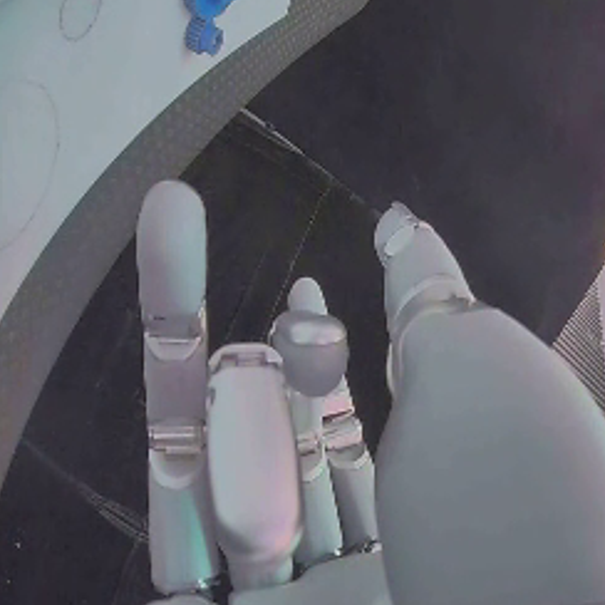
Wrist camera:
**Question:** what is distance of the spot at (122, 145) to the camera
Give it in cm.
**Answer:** Seen from the camera, the spot at (122, 145) lies at a depth of 20.7 cm.

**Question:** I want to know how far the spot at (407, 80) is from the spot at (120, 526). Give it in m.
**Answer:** The distance of the spot at (407, 80) from the spot at (120, 526) is about 1.088 m.

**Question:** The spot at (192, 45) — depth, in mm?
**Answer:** The z-distance from the camera to the spot at (192, 45) is 211 mm.

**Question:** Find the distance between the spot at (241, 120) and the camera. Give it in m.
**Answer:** The spot at (241, 120) sits 0.881 m from the camera.

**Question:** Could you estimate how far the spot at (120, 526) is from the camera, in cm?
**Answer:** The spot at (120, 526) lies at roughly 59.2 cm from the camera.

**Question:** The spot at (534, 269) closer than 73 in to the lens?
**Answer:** Yes.

